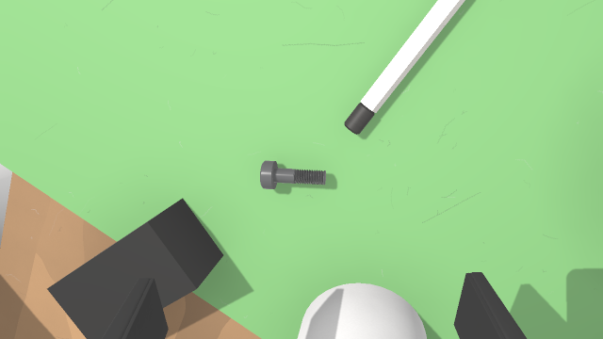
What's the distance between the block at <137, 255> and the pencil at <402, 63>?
6.4 inches
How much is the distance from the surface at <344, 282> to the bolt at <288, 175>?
Straight line: 2.9 inches.
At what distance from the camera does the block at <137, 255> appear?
Close to 7.7 inches.
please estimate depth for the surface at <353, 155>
Its depth is about 7.9 inches.
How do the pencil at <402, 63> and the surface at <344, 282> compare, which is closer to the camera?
The pencil at <402, 63>.
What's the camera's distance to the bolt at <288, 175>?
I'd estimate 7.8 inches.
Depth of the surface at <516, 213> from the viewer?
I'd estimate 7.6 inches.
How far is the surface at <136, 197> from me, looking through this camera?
Roughly 9.1 inches from the viewpoint.
